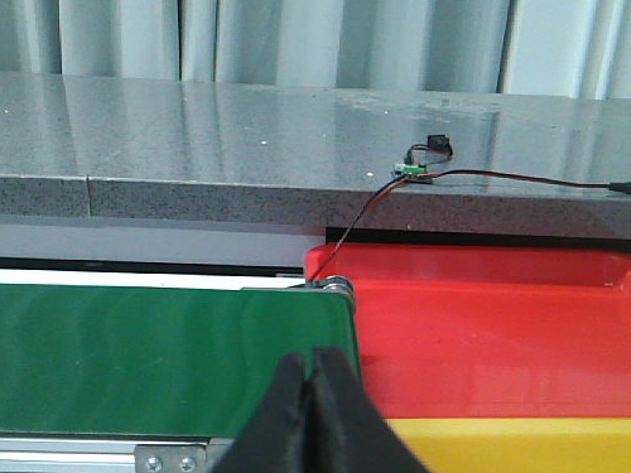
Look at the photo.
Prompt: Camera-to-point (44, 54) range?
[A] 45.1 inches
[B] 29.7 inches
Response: [A] 45.1 inches

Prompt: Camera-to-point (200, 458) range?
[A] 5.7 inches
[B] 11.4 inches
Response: [B] 11.4 inches

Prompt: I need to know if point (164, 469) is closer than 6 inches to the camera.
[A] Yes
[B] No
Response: [B] No

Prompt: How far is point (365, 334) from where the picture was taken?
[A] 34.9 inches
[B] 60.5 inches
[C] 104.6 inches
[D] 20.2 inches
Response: [D] 20.2 inches

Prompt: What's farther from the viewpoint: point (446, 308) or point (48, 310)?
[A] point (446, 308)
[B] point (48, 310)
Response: [A] point (446, 308)

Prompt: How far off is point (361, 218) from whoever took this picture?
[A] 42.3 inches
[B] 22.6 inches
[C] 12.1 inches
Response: [B] 22.6 inches

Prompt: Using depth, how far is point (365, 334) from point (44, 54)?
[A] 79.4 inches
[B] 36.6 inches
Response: [B] 36.6 inches

